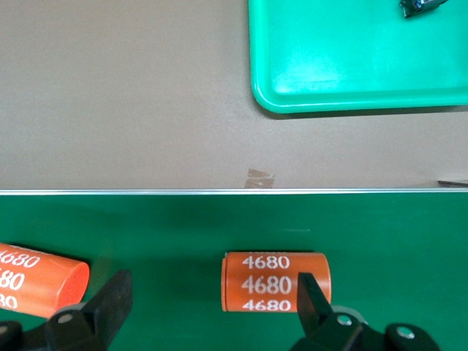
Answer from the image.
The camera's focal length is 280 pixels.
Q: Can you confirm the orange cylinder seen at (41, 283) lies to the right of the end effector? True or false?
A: false
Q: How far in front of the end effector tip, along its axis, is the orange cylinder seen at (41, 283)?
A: 4.6 cm
